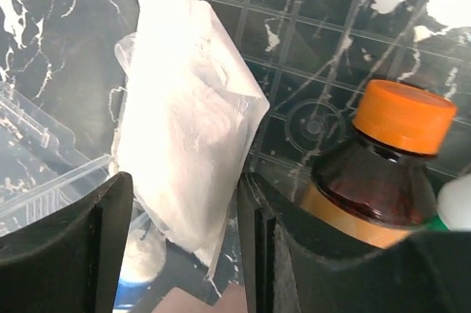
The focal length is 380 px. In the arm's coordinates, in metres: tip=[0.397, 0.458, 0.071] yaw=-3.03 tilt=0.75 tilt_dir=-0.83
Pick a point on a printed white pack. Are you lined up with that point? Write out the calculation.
Printed white pack: at (196, 105)
Where the gripper would land if lowered vertically: (189, 175)
Offset right in the image ≈ 0.000 m
Offset up in the image ≈ 0.028 m
Image right, in the arm's axes = (cos(yaw), sin(yaw)) = (cos(-3.03), sin(-3.03)) = (-0.994, -0.111)
Image up, in the arm's axes = (-sin(yaw), cos(yaw)) = (0.111, -0.994)
Move = offset right * image right + offset up * image up = 0.000 * (-0.994, -0.111) + 0.028 * (0.111, -0.994) = (0.003, -0.028) m
Target = tip + move = (0.397, 0.458) + (0.003, -0.028) = (0.400, 0.430) m
Distance to move = sqrt(0.003^2 + (-0.028)^2) = 0.028 m
Lined up (within 0.02 m)? 0.028 >= 0.02, so no
